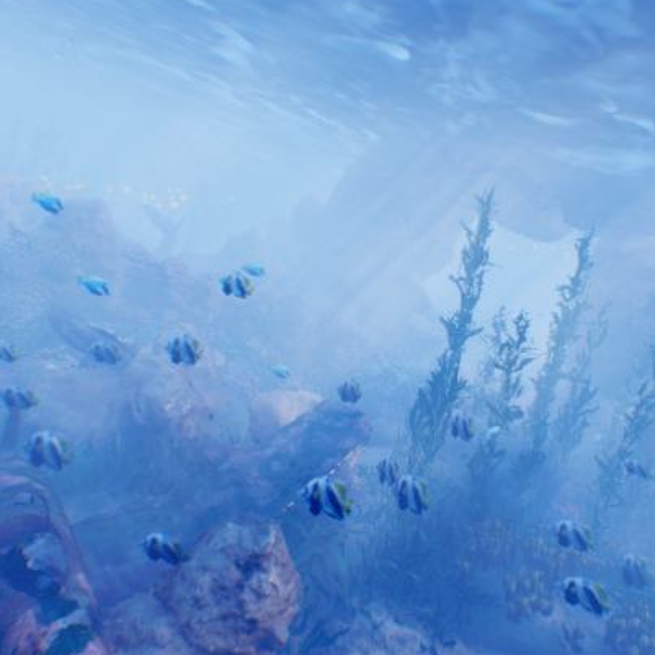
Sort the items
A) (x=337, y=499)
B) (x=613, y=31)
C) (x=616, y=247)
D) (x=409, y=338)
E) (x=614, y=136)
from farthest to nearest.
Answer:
1. (x=409, y=338)
2. (x=616, y=247)
3. (x=614, y=136)
4. (x=613, y=31)
5. (x=337, y=499)

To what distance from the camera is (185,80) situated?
34.7 meters

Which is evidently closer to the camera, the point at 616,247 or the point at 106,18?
the point at 616,247

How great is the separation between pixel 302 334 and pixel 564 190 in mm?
14208

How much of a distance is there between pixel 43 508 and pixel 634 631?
10.1 m

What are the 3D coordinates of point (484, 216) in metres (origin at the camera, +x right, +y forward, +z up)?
(4.18, 13.32, 2.93)

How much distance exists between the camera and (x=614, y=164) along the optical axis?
843 inches

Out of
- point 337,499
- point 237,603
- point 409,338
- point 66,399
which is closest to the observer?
point 337,499

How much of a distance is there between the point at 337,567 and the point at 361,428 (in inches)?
108

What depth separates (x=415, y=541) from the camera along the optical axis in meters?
10.3

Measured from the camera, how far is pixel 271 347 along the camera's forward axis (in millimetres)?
22318

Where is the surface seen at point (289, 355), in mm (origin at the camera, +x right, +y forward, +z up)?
(-1449, 22529, -1170)

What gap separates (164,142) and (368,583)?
202ft

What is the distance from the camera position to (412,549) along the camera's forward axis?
10.3 metres

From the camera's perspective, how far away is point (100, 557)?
342 inches

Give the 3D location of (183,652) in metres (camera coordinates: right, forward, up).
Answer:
(-1.65, 6.50, -3.85)

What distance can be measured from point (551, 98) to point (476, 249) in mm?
7488

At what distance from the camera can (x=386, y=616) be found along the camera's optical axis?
9.17 metres

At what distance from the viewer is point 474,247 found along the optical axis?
526 inches

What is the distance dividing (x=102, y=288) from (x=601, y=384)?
67.0ft

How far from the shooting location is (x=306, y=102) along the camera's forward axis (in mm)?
29298

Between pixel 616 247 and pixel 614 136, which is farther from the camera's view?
pixel 616 247

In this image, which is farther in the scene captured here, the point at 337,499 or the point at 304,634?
the point at 304,634
